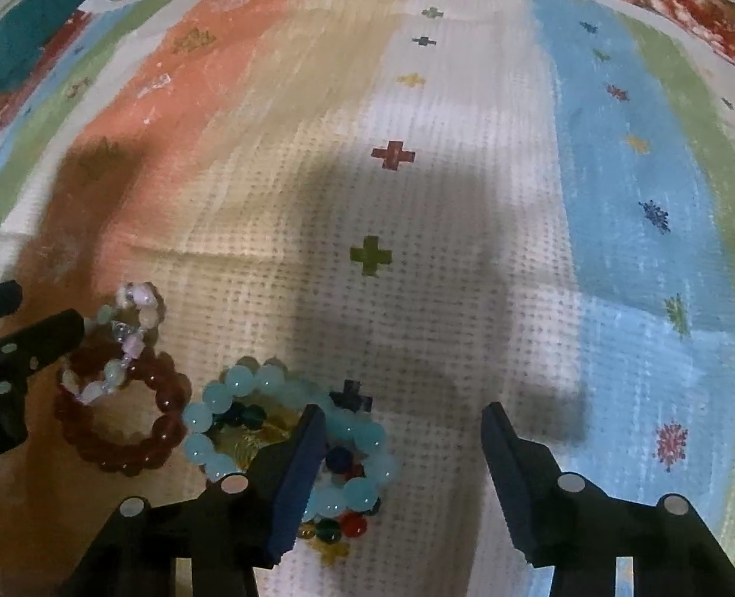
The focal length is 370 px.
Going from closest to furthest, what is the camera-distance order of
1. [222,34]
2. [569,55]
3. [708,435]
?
[708,435] < [569,55] < [222,34]

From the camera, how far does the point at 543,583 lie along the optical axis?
0.095 metres

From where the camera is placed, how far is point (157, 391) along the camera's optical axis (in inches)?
5.25

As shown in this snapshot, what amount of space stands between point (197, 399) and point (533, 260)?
14.7cm

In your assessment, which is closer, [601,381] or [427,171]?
[601,381]

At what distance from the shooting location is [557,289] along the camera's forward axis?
0.133m

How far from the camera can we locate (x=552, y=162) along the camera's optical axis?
15.9 centimetres

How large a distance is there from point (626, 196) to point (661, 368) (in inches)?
3.57

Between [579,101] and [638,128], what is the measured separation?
0.045 metres

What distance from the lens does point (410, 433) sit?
4.80 inches

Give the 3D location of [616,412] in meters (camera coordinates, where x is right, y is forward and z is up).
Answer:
(0.096, 0.114, -0.043)

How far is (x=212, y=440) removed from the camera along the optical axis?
126 mm

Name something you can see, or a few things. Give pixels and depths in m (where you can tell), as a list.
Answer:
- cloth (619,203): 0.149 m
- light blue bracelet (230,388)
- pastel (134,305): 0.147 m

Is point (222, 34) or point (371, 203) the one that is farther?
point (222, 34)

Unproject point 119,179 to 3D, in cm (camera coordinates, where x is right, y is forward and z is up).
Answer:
(-15.0, 17.6, 7.3)

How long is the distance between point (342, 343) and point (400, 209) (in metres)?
0.062

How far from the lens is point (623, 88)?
189 millimetres

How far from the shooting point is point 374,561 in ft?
0.350
